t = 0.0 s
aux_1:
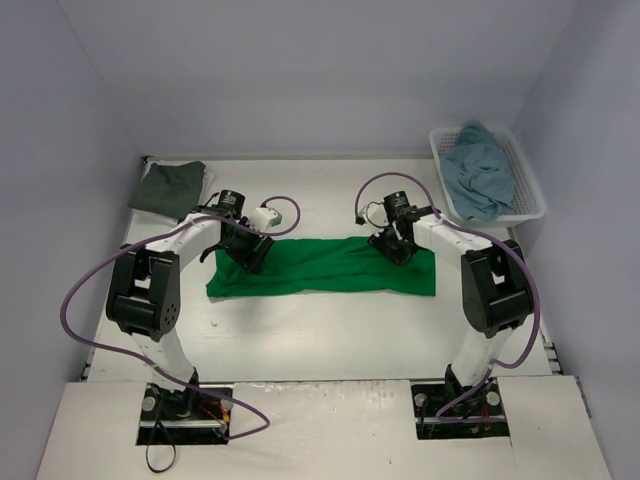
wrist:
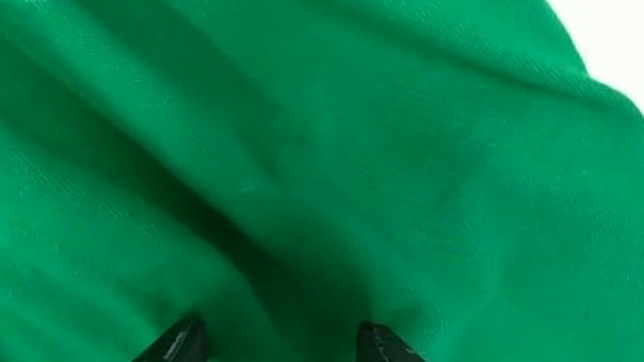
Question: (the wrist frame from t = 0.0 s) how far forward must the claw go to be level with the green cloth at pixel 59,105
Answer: 18 mm

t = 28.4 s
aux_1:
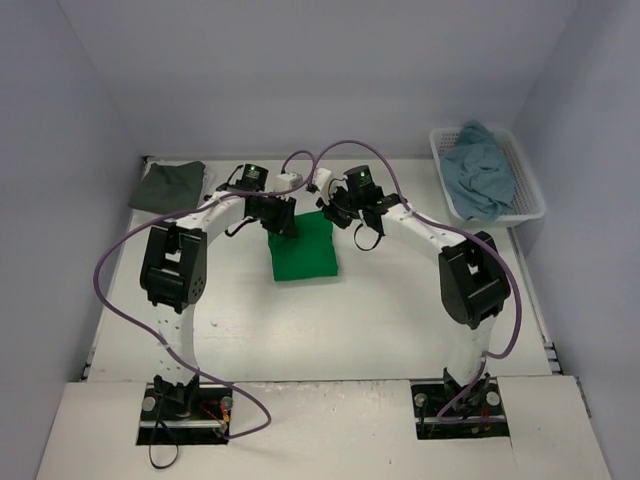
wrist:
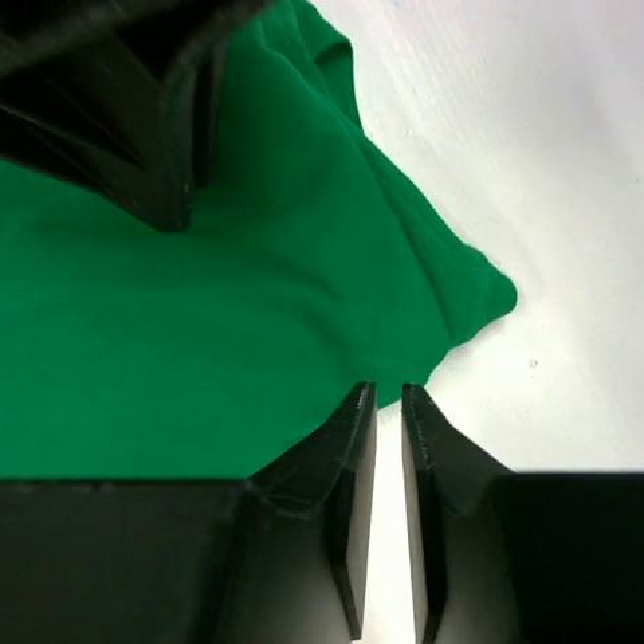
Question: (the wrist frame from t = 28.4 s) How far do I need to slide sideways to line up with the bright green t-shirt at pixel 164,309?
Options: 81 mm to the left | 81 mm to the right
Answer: 81 mm to the left

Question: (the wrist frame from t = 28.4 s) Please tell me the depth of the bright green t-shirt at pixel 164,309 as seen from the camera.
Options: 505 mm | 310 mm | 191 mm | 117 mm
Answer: 191 mm

